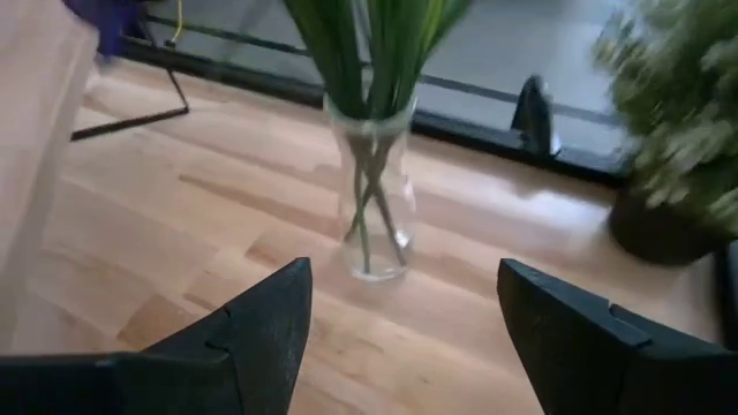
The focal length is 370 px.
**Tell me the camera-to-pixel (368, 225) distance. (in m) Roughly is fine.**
It's 0.25 meters away.

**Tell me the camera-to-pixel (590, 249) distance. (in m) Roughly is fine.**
It's 0.29 meters away.

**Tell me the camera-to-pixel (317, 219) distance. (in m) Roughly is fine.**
It's 0.32 meters away.

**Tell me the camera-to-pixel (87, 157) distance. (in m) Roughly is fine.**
It's 0.38 meters away.

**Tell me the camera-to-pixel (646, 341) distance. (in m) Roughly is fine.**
It's 0.06 meters away.

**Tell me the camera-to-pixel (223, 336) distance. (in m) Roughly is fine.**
It's 0.06 meters away.

